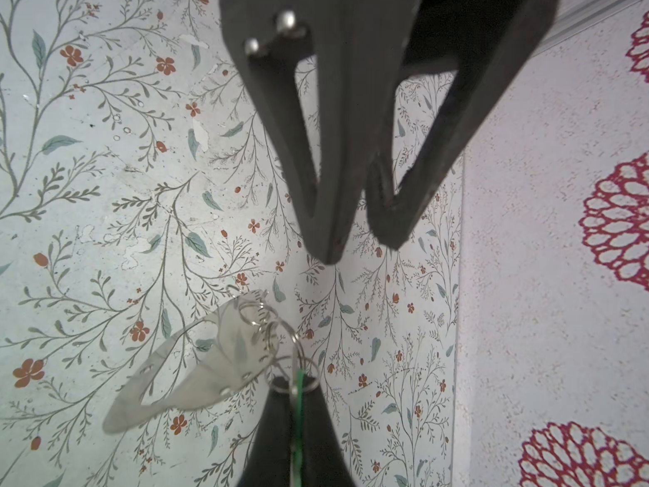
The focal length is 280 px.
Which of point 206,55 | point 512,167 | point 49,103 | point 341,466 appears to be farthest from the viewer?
point 512,167

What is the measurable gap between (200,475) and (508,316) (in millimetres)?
536

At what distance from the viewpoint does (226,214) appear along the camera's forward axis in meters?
0.295

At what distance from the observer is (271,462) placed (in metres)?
0.062

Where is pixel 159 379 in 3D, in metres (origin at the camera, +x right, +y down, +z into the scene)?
(-0.150, 0.115, 0.242)

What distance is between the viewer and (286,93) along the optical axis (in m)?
0.090

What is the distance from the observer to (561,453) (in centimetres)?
45.3

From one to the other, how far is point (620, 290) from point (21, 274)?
705 millimetres

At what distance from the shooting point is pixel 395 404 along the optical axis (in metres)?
0.433

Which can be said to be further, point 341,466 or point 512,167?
point 512,167

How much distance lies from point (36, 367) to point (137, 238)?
113 millimetres

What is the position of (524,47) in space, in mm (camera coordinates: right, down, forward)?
(54, -51, 81)

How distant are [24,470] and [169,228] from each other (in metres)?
0.193

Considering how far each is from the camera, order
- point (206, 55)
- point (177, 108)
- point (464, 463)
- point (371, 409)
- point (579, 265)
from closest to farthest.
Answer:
point (177, 108), point (206, 55), point (371, 409), point (579, 265), point (464, 463)

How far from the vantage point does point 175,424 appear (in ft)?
0.815

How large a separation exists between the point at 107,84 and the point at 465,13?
11.60 inches

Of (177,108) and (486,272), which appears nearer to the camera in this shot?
(177,108)

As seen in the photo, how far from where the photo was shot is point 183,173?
0.270 metres

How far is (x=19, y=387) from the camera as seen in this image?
185 mm

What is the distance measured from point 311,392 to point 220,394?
0.235 m

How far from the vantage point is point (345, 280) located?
39.5 centimetres

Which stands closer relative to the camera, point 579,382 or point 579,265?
point 579,382

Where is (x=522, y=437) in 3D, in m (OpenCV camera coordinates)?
(0.310, 0.288, 0.487)
